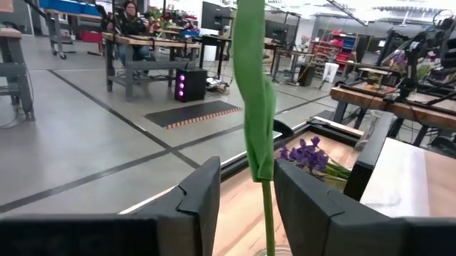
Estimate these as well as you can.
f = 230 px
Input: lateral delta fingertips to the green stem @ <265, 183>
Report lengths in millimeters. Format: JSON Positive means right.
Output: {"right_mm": 7}
